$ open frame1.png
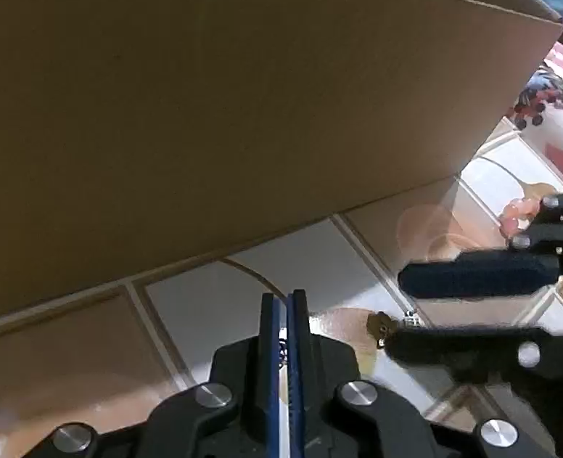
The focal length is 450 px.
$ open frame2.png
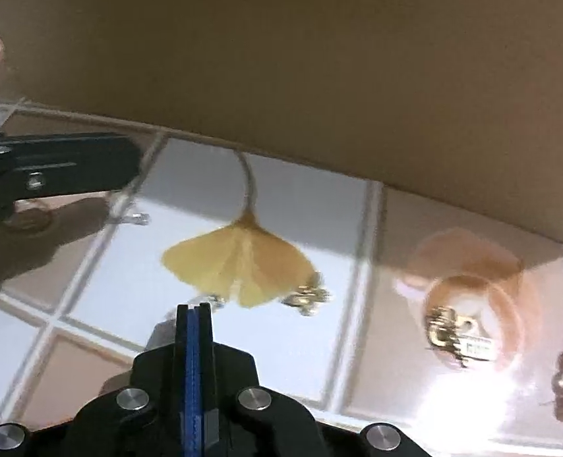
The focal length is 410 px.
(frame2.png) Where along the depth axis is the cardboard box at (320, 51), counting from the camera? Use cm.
11.9

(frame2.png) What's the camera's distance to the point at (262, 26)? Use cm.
11.7

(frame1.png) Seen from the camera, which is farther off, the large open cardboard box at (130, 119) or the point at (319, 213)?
point at (319, 213)

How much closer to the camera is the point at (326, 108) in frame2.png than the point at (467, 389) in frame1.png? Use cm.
2.3

